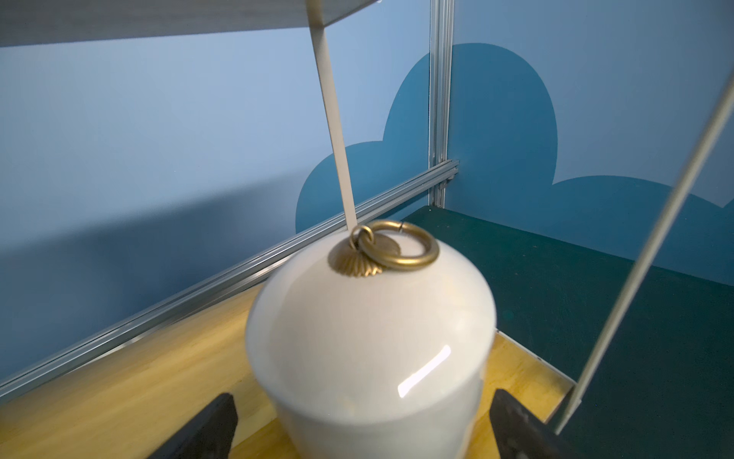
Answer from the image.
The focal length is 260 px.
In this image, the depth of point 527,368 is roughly 13.5 centimeters.
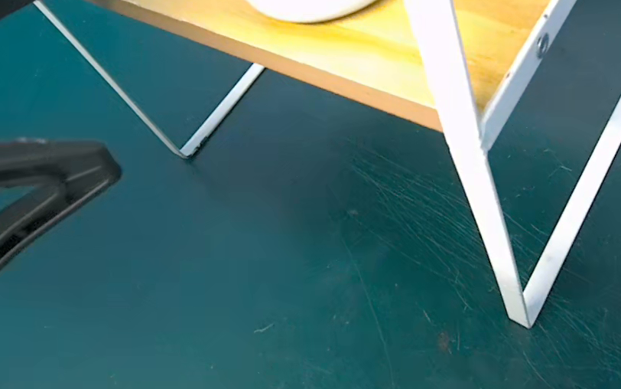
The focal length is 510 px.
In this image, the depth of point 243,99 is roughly 44.7 centimeters.
